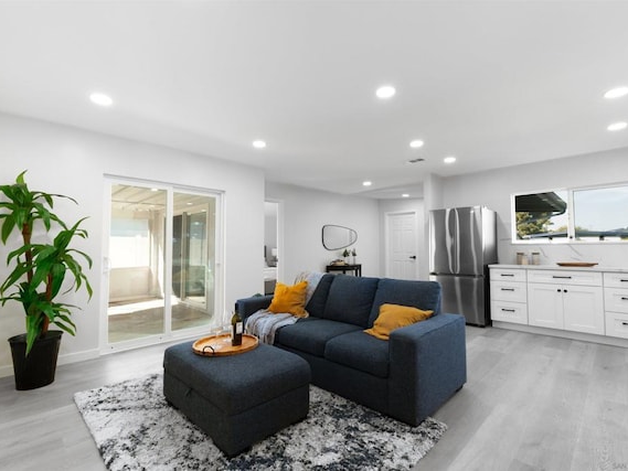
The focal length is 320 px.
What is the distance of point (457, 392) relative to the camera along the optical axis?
2.61m

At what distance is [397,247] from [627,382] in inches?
220

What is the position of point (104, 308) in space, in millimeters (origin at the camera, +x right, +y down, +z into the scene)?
(-2356, 820, 3607)

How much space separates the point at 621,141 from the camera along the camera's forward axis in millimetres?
3989

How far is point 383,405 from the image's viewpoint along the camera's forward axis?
2.21 m

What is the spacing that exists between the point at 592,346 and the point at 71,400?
5.39 m

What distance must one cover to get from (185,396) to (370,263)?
21.3 feet

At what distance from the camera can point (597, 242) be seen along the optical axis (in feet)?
14.5

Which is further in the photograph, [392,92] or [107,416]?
[392,92]

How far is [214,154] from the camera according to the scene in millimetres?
4433

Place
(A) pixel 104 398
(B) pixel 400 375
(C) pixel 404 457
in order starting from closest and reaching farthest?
(C) pixel 404 457 < (B) pixel 400 375 < (A) pixel 104 398

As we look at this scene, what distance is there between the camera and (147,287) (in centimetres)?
409

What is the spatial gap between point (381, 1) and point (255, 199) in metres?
3.56

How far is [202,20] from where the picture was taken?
1875 mm

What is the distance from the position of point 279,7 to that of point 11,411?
334 centimetres

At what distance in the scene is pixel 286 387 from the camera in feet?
6.56

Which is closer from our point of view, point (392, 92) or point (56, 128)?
point (392, 92)

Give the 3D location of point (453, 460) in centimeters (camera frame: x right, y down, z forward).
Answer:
(77, 125, 177)

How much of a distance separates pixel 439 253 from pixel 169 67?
176 inches

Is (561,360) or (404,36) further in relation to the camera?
(561,360)

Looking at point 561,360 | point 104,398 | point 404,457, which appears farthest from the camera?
point 561,360

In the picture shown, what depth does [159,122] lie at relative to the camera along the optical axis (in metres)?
3.33

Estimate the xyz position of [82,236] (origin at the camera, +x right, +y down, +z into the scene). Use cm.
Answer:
(-238, 1, 329)
